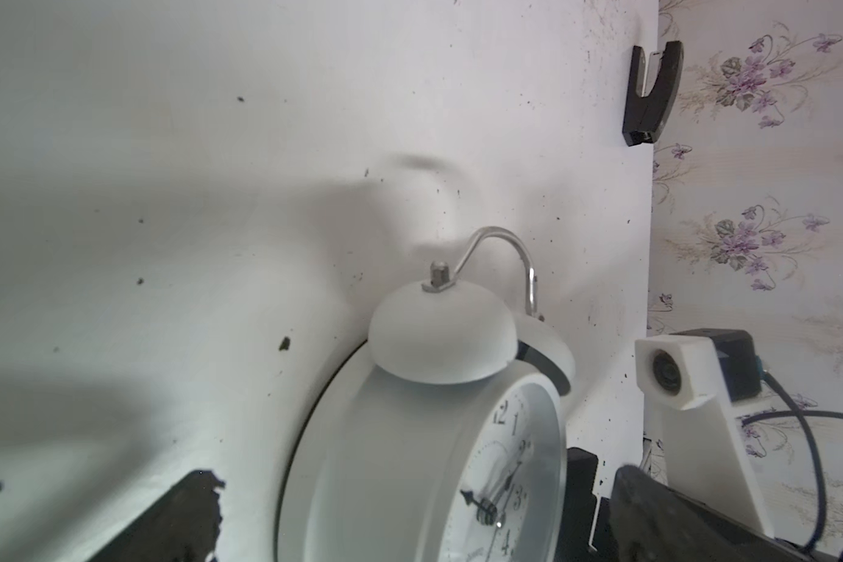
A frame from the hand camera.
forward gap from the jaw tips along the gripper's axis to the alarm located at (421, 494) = 1 centimetre
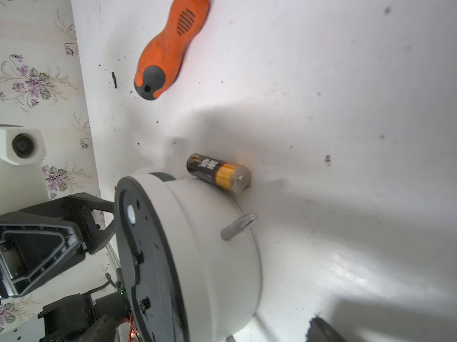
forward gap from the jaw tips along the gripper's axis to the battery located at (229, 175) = 5 centimetres
